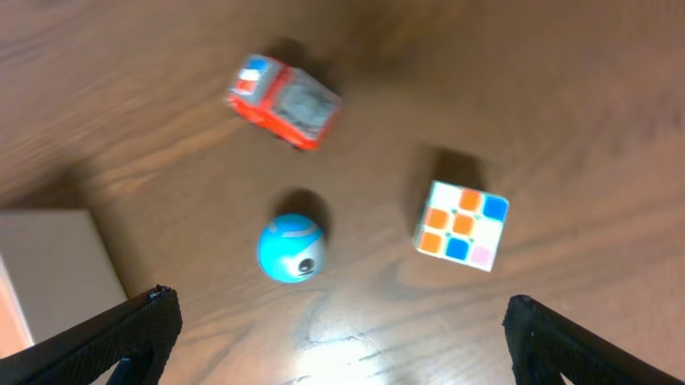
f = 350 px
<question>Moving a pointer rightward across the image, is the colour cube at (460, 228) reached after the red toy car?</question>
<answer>yes</answer>
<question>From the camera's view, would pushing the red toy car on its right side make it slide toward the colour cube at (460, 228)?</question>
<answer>no</answer>
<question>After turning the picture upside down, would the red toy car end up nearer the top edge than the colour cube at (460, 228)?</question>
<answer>no</answer>
